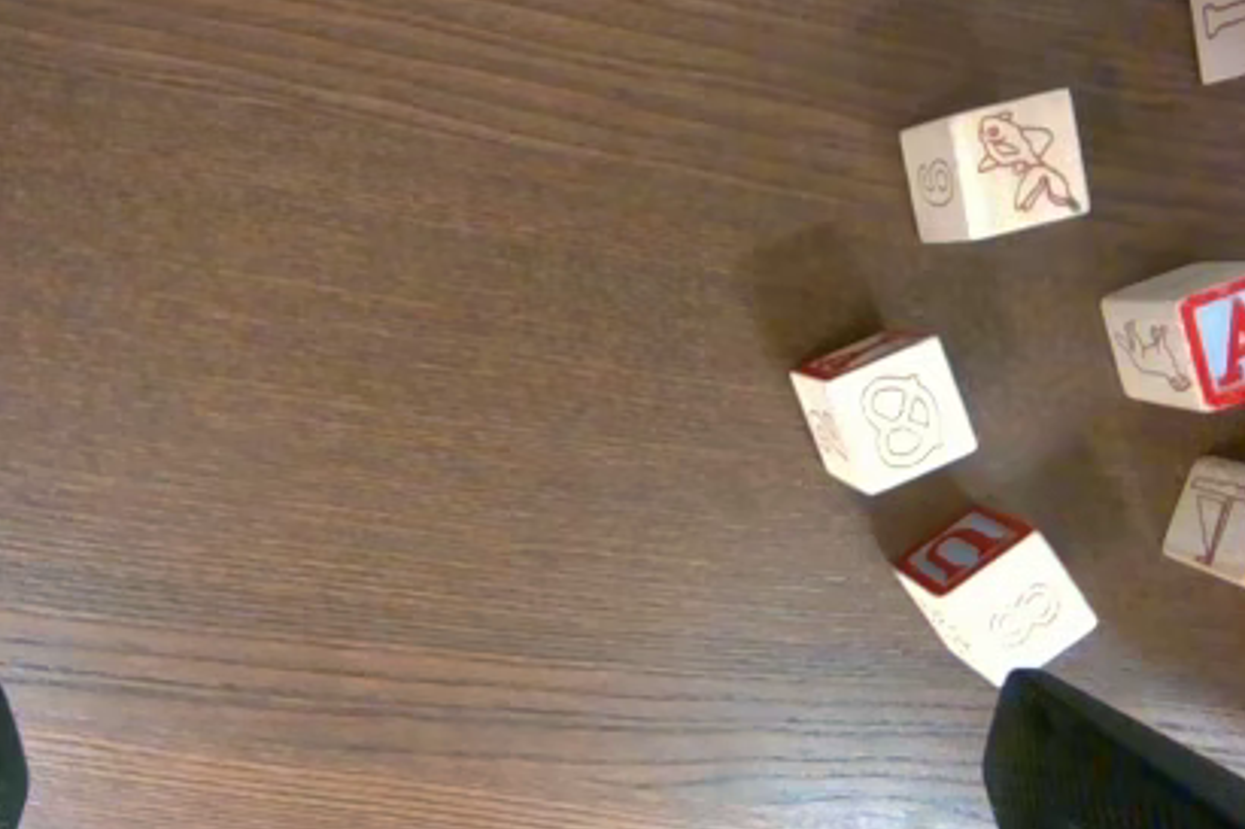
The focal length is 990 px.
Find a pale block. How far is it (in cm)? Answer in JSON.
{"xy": [991, 156], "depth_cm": 23.2}
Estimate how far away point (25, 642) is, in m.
0.266
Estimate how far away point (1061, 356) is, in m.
0.269
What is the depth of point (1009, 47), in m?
0.260
